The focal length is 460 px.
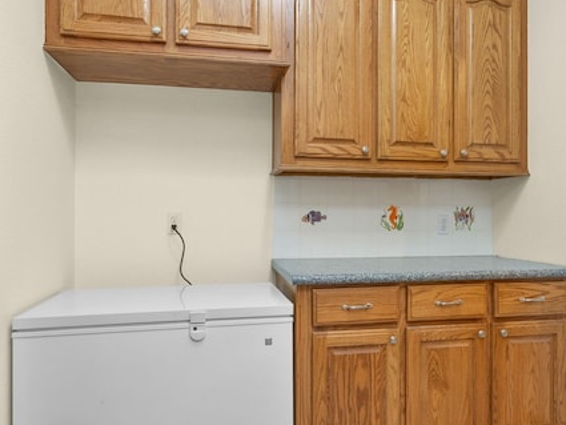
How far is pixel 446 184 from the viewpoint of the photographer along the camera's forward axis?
2505 mm

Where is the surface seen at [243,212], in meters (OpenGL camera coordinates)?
(-0.19, 0.00, -2.31)

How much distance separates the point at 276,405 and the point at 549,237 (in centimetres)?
148

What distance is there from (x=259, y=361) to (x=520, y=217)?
1.57 meters

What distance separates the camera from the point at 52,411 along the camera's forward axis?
1491 mm

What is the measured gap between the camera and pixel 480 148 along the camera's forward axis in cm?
219

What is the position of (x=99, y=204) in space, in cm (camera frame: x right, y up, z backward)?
(-85, 4, -220)

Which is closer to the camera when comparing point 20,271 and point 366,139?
point 20,271

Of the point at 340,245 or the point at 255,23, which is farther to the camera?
the point at 340,245

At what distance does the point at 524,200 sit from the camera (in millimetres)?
2288

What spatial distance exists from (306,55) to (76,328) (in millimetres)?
1414

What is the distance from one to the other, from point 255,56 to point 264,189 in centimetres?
66

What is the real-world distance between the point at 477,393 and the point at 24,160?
194 centimetres

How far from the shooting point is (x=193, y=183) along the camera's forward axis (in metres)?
2.27

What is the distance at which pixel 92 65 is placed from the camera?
199 centimetres

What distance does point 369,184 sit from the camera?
2434 mm

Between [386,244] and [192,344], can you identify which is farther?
[386,244]

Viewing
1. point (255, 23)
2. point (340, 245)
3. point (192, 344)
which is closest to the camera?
point (192, 344)

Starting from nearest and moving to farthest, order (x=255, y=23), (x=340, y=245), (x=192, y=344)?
(x=192, y=344), (x=255, y=23), (x=340, y=245)

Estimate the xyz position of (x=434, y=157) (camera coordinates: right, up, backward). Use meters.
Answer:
(0.72, 0.26, -2.16)

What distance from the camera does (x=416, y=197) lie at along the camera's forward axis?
8.12 feet

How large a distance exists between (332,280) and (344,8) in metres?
1.21

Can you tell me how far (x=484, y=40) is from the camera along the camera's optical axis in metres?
2.19
